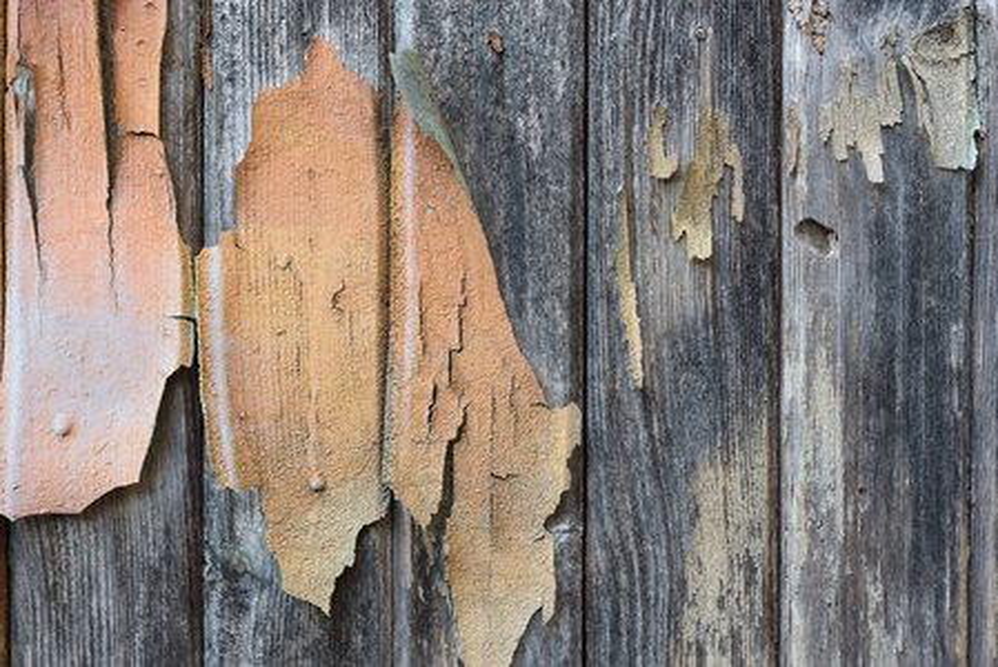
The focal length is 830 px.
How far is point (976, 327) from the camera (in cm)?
41.2
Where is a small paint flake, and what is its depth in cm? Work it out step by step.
Pixel: (627, 292)
Opposite edges: (619, 194), (639, 387)
Size in pixels = sqrt((639 - 619)**2 + (387 - 194)**2) = 194 px
True size ~ 10.0 cm
Depth = focal length * true size / size in pixels = 830 * 10.0 / 194 = 42.8 cm
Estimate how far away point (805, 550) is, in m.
0.423
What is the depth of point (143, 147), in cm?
41.2
